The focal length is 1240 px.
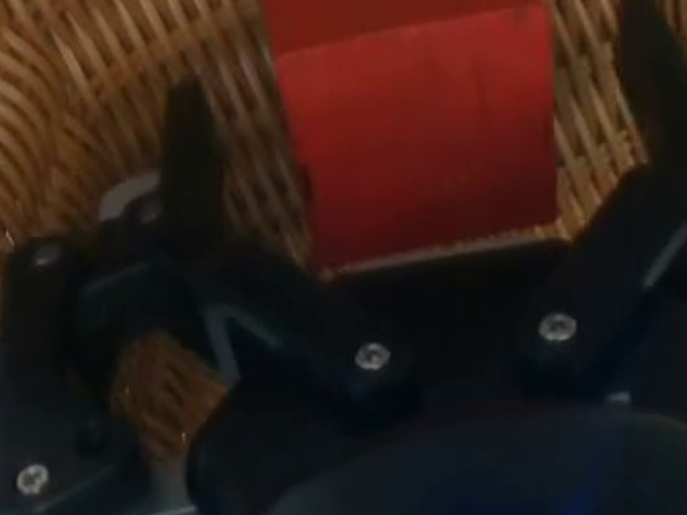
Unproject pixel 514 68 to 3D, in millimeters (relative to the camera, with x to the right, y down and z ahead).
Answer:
(31, -34, 226)

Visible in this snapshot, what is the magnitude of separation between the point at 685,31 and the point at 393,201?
8.7 cm

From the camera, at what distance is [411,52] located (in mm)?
222

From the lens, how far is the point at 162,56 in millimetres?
276

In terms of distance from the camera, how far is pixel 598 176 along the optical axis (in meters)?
0.307

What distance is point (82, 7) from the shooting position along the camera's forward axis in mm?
267

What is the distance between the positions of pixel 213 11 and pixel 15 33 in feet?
0.142

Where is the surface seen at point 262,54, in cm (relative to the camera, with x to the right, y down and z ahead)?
(-1.8, -4.6, 27.8)

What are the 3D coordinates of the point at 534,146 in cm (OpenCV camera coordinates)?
(3.6, -2.1, 23.6)

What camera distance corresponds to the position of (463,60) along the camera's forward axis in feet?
0.735

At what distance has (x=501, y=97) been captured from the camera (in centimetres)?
22.9

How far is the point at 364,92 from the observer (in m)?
0.225

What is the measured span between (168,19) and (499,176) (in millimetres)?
84

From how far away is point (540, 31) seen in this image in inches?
8.79

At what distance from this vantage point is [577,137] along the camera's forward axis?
0.302m
